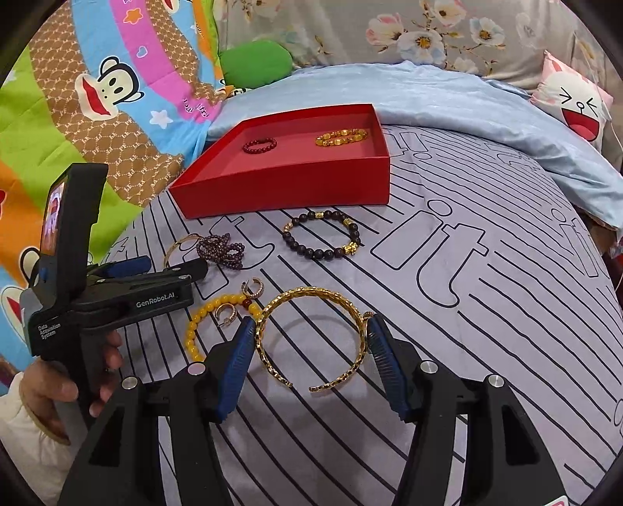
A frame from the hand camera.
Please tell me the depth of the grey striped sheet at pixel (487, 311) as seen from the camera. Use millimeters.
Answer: approximately 134 millimeters
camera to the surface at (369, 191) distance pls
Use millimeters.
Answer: approximately 211 millimeters
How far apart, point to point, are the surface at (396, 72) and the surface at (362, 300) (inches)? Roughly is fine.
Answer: approximately 38 inches
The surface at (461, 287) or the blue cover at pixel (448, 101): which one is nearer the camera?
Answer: the surface at (461, 287)
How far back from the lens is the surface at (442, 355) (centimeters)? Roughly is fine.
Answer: approximately 13 centimeters
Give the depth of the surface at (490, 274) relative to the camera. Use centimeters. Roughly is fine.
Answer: approximately 15 centimeters
